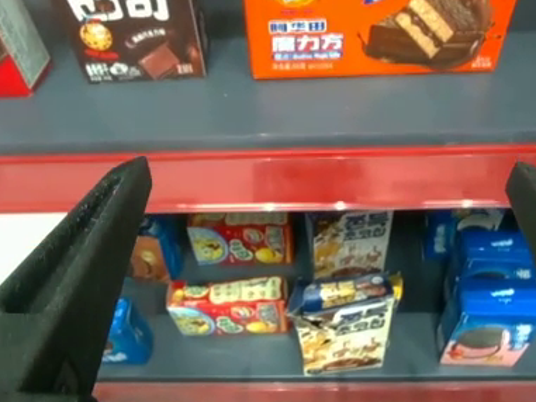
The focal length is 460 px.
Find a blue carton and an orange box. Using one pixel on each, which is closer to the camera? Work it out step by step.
Blue carton: at (128, 347), depth ≈ 58.7 cm
Orange box: at (366, 7), depth ≈ 29.2 cm
Compare the depths: 29.2 < 58.7
Closer to the camera: orange box
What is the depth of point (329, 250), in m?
0.63
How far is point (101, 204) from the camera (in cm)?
10.6
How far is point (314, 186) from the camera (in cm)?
29.6
